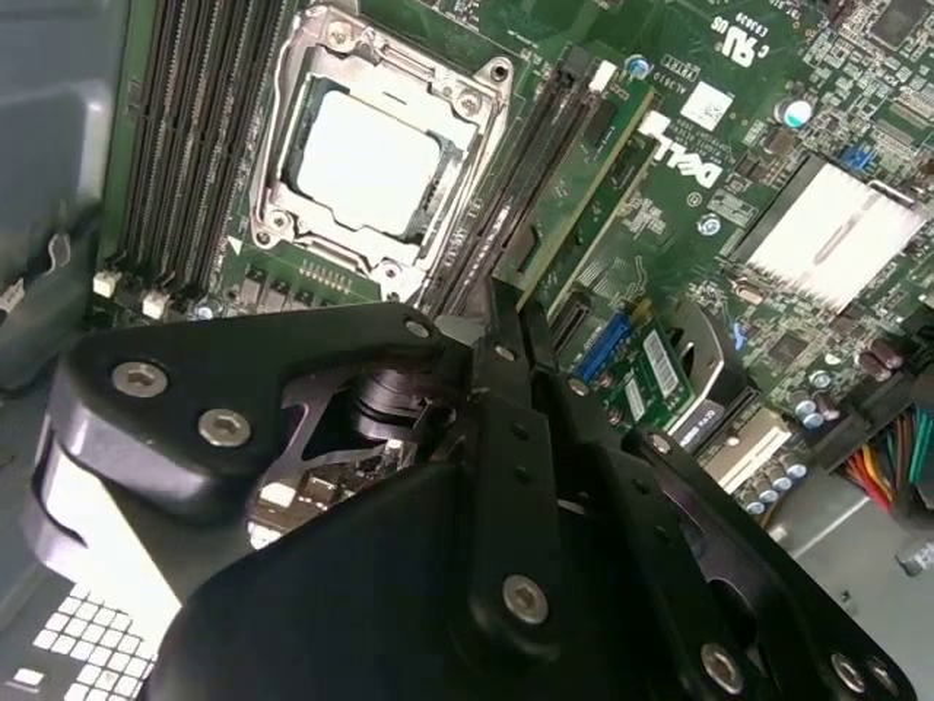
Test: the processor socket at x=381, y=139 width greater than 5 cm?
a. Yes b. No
a
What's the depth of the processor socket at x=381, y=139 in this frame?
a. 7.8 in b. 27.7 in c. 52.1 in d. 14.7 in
a
